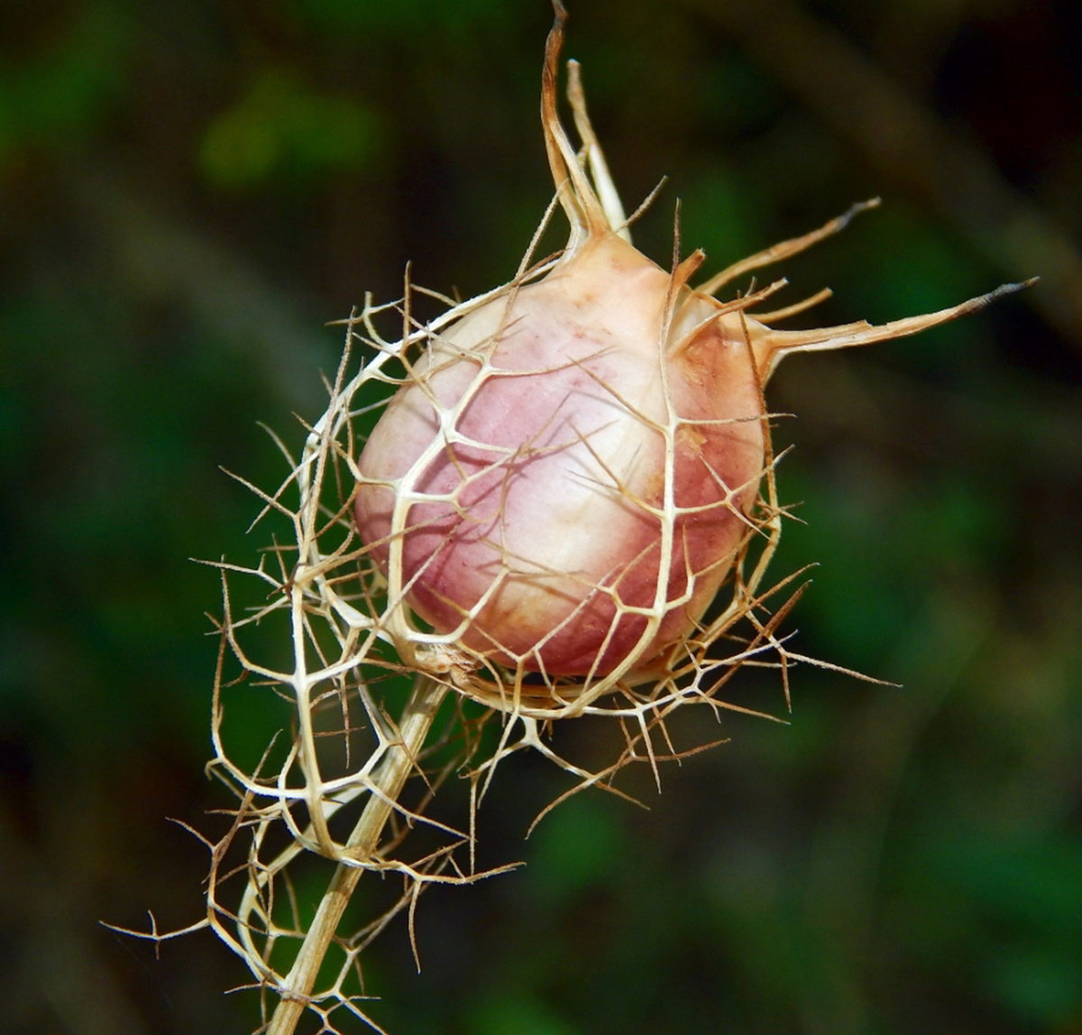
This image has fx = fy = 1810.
[request] width check, the swollen seed capsule at x=572, y=466 vs 0.05 meters: is it wider
True or false?
[reply] false
